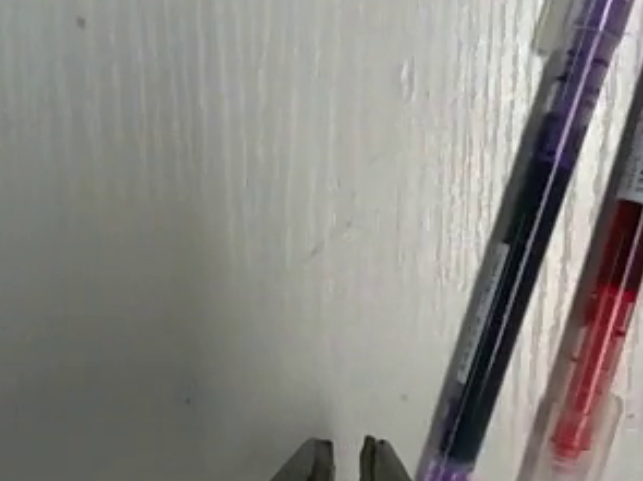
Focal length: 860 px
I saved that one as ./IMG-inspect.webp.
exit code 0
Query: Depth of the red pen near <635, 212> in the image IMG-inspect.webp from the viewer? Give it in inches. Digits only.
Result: 6.7
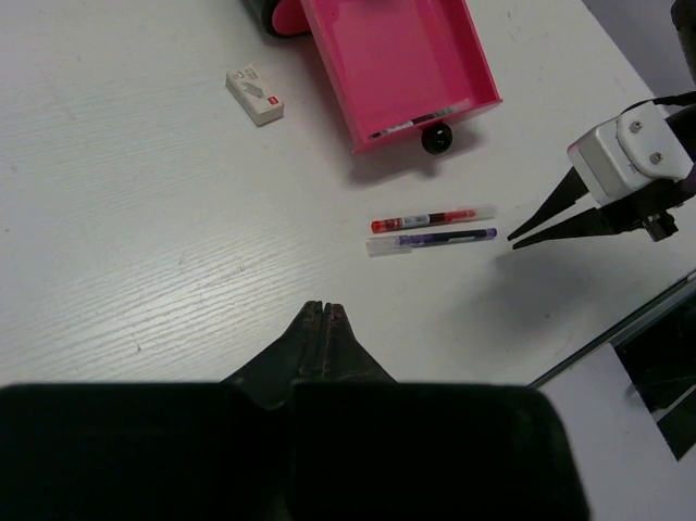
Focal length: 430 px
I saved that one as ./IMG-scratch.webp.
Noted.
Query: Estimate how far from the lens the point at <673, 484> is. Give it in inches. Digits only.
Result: 15.6
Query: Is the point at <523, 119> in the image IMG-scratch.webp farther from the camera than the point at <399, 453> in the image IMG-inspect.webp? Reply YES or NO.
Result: YES.
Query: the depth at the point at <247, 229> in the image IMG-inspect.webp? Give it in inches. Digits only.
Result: 7.0
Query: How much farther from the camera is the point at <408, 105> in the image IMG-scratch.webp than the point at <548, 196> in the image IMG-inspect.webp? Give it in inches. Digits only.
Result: 9.8
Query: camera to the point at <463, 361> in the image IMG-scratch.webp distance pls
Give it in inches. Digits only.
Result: 14.9
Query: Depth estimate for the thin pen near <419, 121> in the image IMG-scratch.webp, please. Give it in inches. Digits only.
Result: 15.2
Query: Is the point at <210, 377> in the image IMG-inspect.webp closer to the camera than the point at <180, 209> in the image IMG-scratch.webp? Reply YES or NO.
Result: YES.
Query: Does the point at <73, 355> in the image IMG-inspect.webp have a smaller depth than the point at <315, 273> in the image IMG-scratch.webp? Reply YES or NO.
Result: YES.
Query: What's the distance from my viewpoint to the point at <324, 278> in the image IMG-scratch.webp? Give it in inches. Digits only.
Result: 14.6
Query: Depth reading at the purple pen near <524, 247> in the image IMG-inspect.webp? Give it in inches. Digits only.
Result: 6.8
